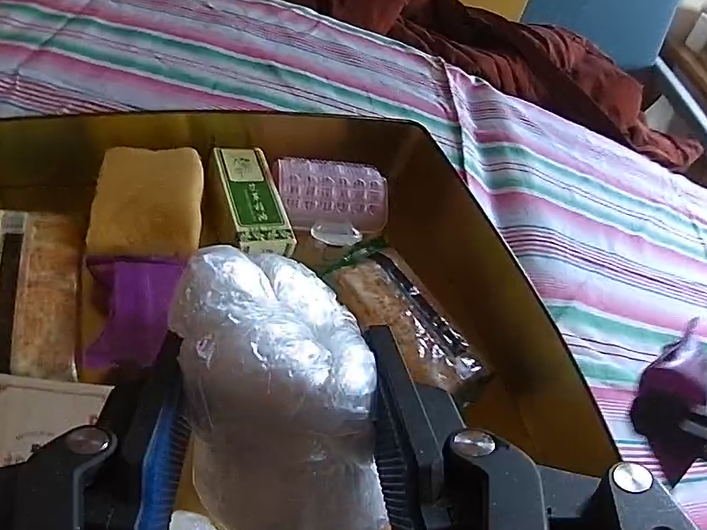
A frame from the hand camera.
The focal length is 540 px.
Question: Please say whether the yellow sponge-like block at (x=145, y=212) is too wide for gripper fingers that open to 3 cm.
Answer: yes

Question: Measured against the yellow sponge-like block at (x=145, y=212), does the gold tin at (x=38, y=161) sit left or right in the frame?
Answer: left

